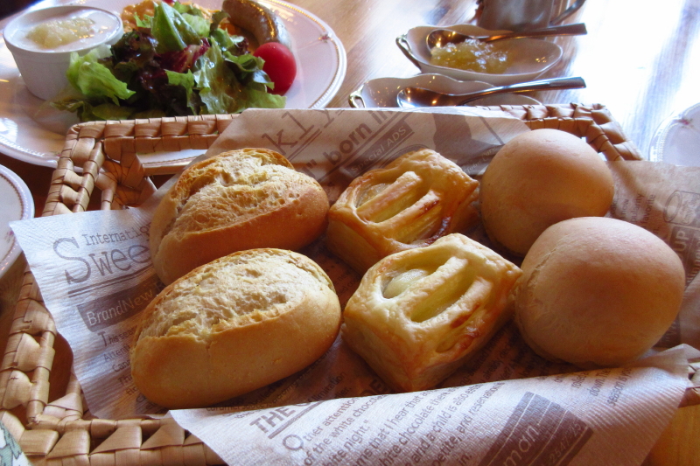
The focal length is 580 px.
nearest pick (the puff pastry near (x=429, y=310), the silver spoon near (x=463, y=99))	The puff pastry.
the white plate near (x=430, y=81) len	12.7 centimeters.
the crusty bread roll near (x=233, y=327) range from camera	22.5 centimeters.
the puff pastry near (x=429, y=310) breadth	5.4 centimeters.
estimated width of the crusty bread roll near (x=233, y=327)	5.3 centimeters.
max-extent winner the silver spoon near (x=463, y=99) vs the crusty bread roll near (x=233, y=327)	The silver spoon.
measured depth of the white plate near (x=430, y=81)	40.0 centimeters.
